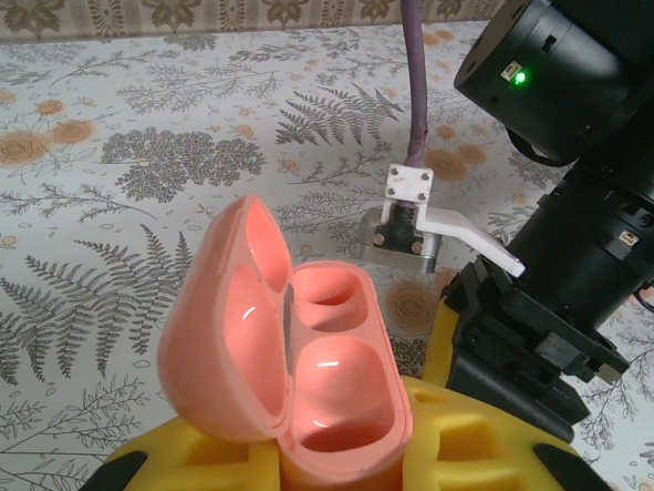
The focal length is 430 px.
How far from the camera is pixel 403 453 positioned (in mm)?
62

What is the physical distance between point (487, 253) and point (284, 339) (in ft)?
0.472

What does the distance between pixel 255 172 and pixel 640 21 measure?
279mm

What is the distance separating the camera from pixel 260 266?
90 mm

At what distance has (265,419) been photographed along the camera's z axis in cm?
6.0

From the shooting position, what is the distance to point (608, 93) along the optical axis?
0.162m

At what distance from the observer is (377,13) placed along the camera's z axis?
61.8 centimetres

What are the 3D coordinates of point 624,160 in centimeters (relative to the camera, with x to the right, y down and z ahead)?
(12.7, -3.6, 18.1)

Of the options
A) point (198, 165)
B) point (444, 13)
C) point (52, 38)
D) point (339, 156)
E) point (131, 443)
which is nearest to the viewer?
point (131, 443)

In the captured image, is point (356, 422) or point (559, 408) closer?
point (356, 422)

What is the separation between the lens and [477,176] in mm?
419

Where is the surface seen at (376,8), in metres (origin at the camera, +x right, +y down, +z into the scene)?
(0.071, -0.339, 0.610)

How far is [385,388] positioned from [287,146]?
346 millimetres

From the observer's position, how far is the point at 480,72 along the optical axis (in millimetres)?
169

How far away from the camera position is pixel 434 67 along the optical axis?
544mm

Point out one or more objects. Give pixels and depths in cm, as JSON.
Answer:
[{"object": "hinged lid", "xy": [222, 330], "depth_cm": 5.8}, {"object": "small pale sticker", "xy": [627, 237], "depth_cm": 17.9}]

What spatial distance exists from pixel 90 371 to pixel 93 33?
1.329 feet

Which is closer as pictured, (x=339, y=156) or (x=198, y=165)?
(x=198, y=165)
